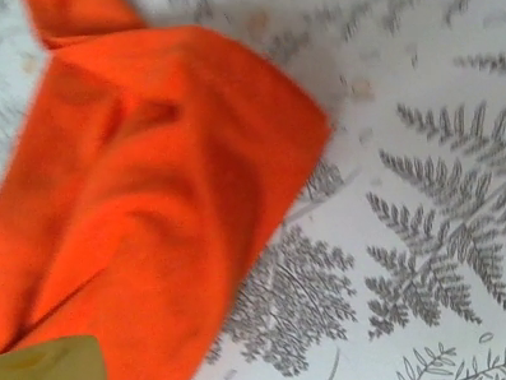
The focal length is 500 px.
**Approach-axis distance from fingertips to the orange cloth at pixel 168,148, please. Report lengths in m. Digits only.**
0.119

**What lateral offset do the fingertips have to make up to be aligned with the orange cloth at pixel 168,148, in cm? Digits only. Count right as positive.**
-5.7

